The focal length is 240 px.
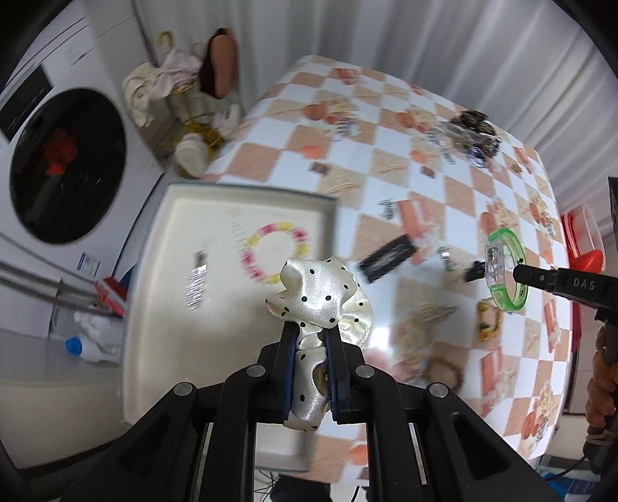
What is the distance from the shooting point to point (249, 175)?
0.297m

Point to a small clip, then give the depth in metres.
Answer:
(196, 285), 0.242 metres

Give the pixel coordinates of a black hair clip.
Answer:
[388,256]

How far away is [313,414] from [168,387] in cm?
21.0

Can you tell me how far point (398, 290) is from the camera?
267mm

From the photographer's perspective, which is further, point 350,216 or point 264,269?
point 350,216

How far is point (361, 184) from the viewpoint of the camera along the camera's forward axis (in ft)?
1.017

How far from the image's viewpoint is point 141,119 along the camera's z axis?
556mm

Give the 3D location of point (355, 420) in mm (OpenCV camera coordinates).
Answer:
(14, 50, 64)

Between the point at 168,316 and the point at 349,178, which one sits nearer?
the point at 168,316

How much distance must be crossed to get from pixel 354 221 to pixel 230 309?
0.180m

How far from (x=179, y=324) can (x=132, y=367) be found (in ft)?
0.265

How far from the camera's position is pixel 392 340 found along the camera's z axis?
0.248 meters

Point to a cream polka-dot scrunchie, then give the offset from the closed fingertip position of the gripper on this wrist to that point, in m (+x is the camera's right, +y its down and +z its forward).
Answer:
(320, 293), offset (0.005, -0.020, -0.012)

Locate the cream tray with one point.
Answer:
(185, 340)

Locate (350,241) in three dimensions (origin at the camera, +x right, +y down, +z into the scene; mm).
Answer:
(46, -26, 281)

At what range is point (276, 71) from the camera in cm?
64.7

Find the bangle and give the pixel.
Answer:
(506, 270)

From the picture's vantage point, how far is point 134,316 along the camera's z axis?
20.4cm

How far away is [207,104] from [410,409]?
4.031 feet

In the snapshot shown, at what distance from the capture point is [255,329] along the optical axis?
0.235 m

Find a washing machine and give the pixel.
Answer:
[65, 165]

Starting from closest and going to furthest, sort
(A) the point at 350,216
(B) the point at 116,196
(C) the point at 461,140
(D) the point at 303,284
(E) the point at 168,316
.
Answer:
(D) the point at 303,284 → (E) the point at 168,316 → (A) the point at 350,216 → (C) the point at 461,140 → (B) the point at 116,196
